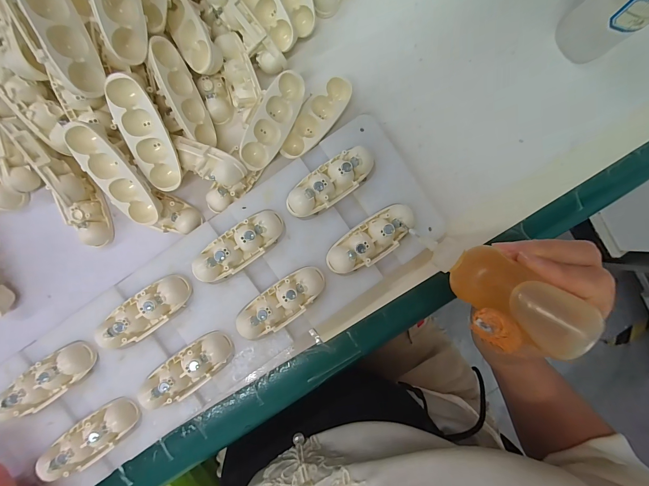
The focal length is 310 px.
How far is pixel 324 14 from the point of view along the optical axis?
8.51 inches

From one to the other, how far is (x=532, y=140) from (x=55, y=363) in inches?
13.97

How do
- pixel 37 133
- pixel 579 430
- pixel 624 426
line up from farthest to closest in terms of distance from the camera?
1. pixel 624 426
2. pixel 579 430
3. pixel 37 133

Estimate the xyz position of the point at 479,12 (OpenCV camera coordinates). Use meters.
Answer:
(0.116, -0.173, 0.230)

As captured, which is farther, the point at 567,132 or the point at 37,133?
the point at 567,132

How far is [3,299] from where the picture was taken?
0.666 feet

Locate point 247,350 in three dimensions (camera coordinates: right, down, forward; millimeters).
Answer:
(-51, 72, 204)

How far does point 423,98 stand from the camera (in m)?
0.226

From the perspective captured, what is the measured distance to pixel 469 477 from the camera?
0.199 metres

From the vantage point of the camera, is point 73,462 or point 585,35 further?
point 585,35

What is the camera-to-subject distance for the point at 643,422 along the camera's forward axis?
4.133 ft

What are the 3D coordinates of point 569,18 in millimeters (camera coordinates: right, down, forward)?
(175, -160, 219)

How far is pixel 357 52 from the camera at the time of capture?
0.223m

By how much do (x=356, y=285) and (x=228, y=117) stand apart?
0.147 meters

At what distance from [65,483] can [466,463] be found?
0.266 m

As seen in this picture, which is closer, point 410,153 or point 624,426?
point 410,153

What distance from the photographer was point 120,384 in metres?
0.202

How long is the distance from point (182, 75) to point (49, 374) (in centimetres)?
19.9

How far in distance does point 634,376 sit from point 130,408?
167.7cm

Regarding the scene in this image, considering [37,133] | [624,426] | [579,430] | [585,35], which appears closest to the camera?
[37,133]

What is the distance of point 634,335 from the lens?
1108 mm

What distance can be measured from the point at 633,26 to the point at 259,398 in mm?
346

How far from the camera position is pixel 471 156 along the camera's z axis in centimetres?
22.9
